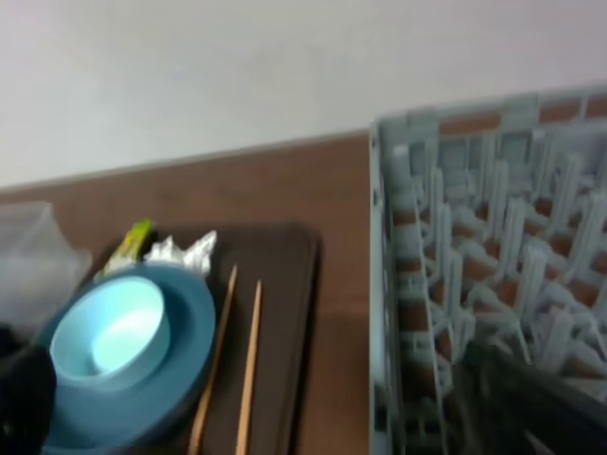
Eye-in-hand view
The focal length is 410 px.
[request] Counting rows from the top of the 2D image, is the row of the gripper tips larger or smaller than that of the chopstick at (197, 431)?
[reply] The row number is smaller for the gripper tips.
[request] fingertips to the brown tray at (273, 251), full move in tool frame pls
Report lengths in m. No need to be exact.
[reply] Shift 0.03 meters right, 0.16 meters down and 0.36 meters forward.
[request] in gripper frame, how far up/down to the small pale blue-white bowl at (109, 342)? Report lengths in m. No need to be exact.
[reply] It's 0.22 meters down in the gripper's frame.
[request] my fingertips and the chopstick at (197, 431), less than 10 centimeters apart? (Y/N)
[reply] N
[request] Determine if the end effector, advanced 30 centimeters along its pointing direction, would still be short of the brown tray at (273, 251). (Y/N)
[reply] Y
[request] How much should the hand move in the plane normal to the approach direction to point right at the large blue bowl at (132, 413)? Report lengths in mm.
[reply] It's 107 millimeters left and 238 millimeters down.
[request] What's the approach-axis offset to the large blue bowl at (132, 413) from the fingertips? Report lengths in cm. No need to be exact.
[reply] I'd say 20 centimeters.
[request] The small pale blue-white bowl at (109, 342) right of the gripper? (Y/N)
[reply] N
